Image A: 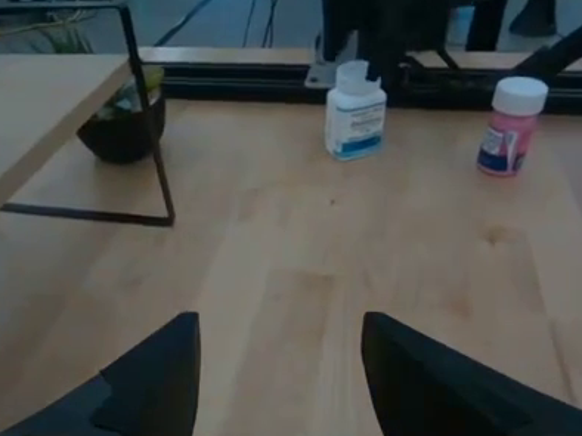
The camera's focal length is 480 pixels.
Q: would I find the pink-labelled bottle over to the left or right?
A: right
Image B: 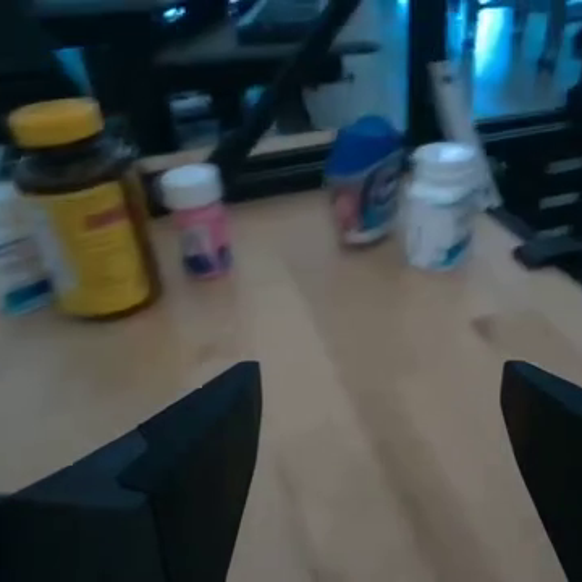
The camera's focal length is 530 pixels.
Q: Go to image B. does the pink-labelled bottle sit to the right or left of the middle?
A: left
